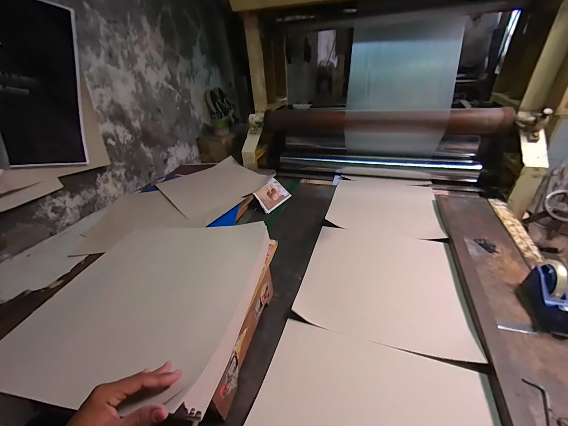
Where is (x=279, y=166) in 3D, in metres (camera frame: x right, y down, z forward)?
(-0.027, -0.280, 1.518)

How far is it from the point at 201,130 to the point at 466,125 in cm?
142.9

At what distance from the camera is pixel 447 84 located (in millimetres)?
1094

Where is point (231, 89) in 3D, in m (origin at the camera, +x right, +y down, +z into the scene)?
(-0.391, -0.909, 1.880)

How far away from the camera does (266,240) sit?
0.723 metres

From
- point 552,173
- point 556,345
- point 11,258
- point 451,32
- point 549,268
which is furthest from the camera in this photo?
point 552,173

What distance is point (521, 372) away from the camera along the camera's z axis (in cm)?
54.3

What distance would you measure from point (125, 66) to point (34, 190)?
2.071 feet

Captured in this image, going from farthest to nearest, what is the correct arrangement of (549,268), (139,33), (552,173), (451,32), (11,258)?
1. (552,173)
2. (139,33)
3. (451,32)
4. (11,258)
5. (549,268)

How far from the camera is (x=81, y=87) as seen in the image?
0.897 m

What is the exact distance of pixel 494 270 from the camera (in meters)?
0.781

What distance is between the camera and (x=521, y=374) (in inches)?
21.24

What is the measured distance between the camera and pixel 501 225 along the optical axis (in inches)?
37.85

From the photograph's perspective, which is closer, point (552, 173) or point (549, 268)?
point (549, 268)

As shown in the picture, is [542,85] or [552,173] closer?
[542,85]

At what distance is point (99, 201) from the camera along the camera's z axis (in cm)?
111.1

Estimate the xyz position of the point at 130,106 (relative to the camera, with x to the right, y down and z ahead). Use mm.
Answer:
(-697, -483, 1159)

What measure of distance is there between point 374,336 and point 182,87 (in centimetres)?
151.5

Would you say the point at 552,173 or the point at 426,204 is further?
the point at 552,173

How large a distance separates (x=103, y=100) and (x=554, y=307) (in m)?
1.573

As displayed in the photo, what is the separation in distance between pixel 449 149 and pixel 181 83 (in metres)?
1.469

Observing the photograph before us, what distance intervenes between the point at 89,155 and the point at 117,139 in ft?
0.538

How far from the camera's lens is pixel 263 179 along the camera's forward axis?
121.3 centimetres
